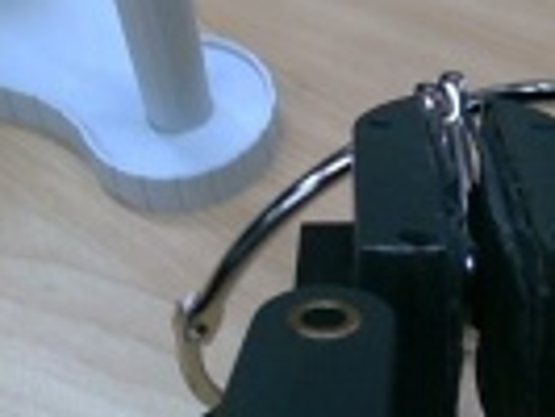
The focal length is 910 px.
Taking depth into account, point (315, 385) and point (519, 356) are one inch apart.
Seen from the camera, point (544, 302) lies at a depth of three inches.
Given point (315, 385) and point (473, 235), the farther one from the lens is point (473, 235).
From the viewpoint of this photo, point (235, 223) is ten inches away.
